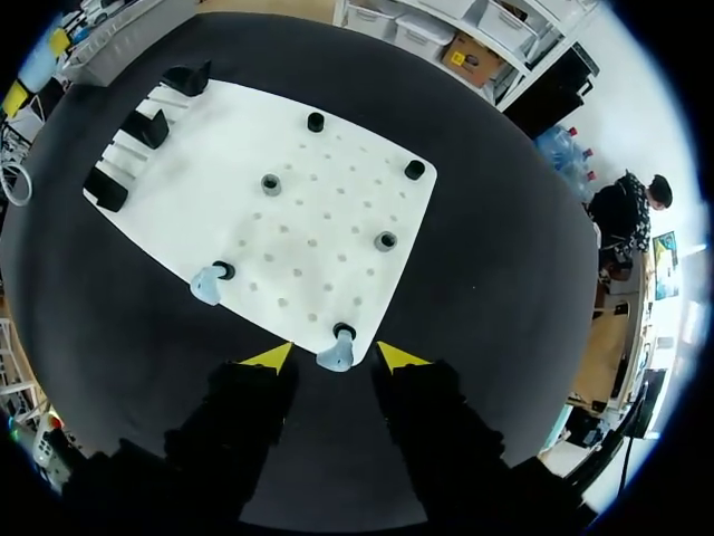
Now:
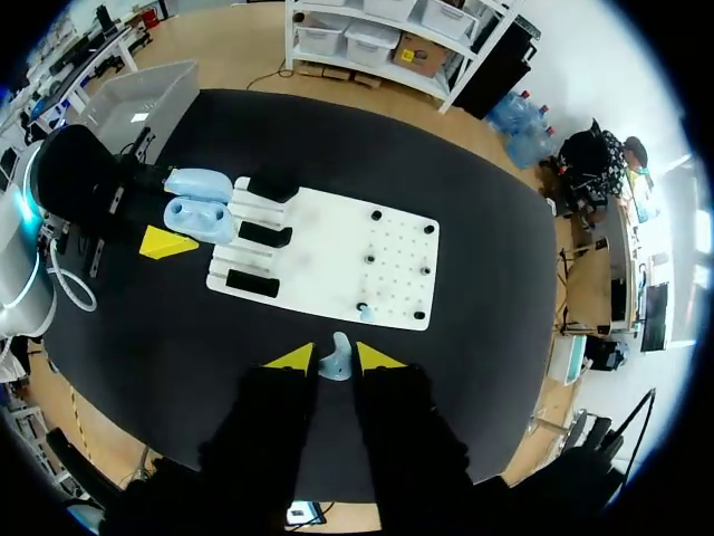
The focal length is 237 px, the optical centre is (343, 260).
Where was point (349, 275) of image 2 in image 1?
[231, 208]
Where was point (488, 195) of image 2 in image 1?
[526, 175]
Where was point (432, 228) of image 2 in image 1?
[421, 169]
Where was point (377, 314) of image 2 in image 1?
[254, 299]
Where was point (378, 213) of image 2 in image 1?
[318, 118]
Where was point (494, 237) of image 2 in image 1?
[528, 237]
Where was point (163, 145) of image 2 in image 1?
[137, 54]
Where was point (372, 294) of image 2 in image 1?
[255, 254]
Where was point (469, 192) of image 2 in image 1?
[498, 157]
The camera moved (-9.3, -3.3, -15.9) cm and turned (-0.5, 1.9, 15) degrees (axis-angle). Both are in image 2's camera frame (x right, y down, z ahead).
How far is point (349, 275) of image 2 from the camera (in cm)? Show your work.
Match in image 1: (231, 208)
Lens distortion: too large to triangulate
Estimated depth ≈ 29.5 cm
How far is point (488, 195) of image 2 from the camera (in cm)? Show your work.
Match in image 1: (526, 175)
Lens distortion: too large to triangulate
Estimated depth ≈ 36.7 cm
